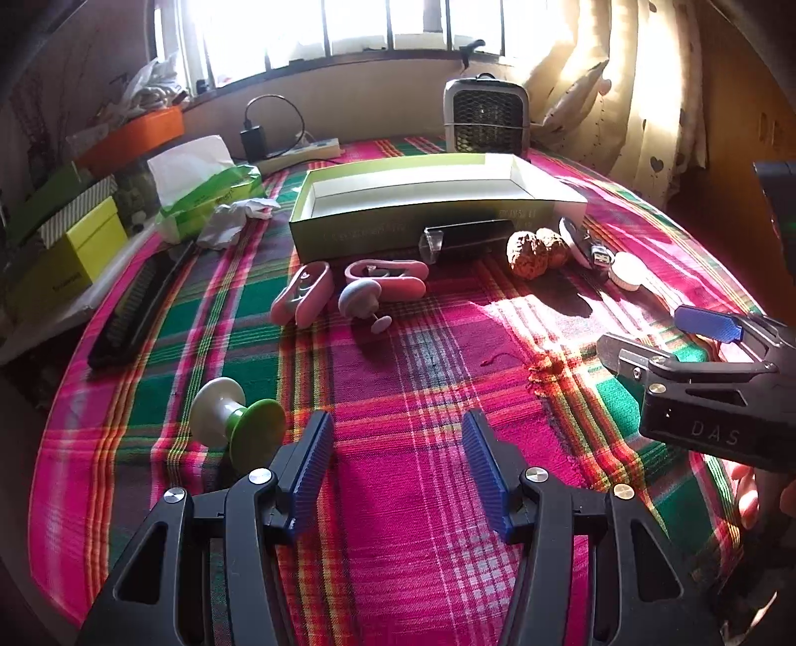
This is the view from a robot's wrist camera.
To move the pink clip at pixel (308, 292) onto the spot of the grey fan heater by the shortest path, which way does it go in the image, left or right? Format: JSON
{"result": "right"}
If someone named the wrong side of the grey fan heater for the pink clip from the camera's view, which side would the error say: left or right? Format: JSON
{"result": "right"}
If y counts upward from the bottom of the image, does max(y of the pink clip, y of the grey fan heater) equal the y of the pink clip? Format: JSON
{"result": "no"}
